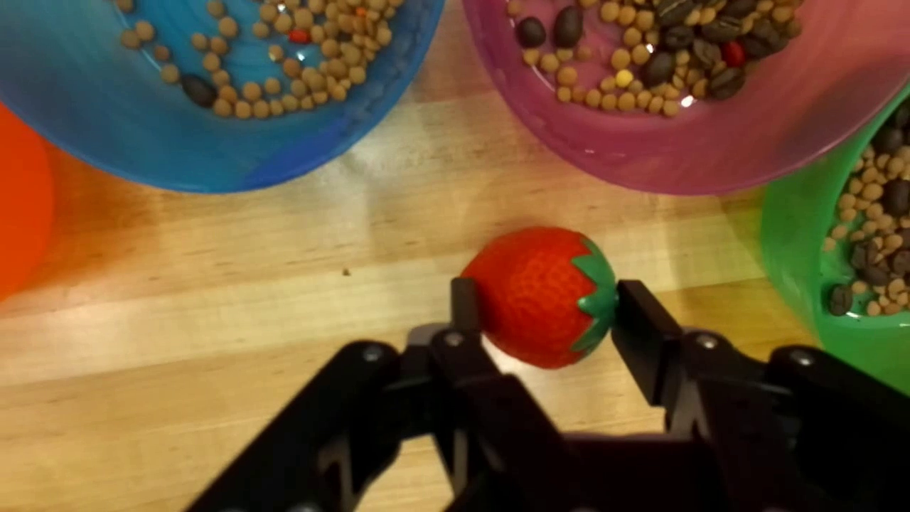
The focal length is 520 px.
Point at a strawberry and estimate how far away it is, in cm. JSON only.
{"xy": [530, 295], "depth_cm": 14.9}
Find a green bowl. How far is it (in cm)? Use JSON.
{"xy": [796, 249], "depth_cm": 14.8}
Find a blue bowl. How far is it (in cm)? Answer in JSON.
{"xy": [200, 156], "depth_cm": 14.6}
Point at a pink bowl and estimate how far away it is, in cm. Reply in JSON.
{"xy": [625, 153], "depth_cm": 15.6}
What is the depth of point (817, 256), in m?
0.140
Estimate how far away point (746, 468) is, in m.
0.077
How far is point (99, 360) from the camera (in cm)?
19.4
